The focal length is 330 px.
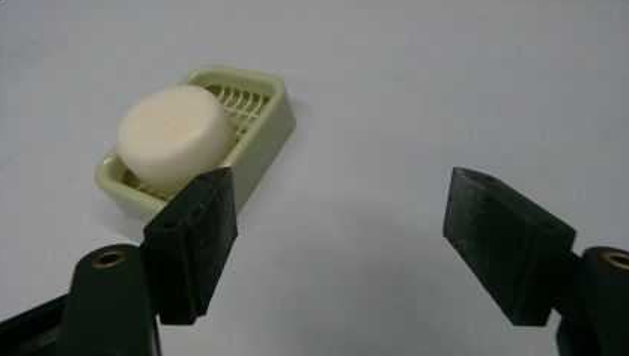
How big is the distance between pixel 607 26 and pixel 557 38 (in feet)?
0.14

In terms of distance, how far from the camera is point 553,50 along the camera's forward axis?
26.0 cm

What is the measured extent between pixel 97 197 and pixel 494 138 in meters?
0.27

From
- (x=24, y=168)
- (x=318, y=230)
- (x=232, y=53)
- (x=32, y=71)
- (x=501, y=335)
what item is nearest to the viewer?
(x=501, y=335)

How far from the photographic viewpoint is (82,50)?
1.169 feet

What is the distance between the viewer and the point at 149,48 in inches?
13.39

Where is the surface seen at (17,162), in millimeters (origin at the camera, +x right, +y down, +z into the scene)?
(-239, -12, 260)

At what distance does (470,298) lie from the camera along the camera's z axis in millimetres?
160

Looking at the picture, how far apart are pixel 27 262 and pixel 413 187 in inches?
9.63

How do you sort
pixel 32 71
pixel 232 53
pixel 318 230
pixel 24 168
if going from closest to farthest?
pixel 318 230 → pixel 24 168 → pixel 232 53 → pixel 32 71

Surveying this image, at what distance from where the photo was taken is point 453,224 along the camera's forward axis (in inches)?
3.88

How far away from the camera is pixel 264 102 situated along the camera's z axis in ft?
0.80

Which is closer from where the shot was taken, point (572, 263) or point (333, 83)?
point (572, 263)

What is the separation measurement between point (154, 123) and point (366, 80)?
0.536 ft

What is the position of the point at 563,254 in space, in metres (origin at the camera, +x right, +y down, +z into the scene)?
(0.052, 0.016, 0.068)

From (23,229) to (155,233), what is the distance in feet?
0.74

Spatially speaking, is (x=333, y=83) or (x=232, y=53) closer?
(x=333, y=83)

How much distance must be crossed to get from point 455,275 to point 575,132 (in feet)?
0.43

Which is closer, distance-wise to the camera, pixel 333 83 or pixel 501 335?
pixel 501 335

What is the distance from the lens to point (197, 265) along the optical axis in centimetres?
7.3

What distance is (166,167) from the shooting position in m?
0.17

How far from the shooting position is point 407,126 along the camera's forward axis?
23.0cm

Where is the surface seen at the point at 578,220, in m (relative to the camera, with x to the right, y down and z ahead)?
(0.143, 0.023, 0.176)
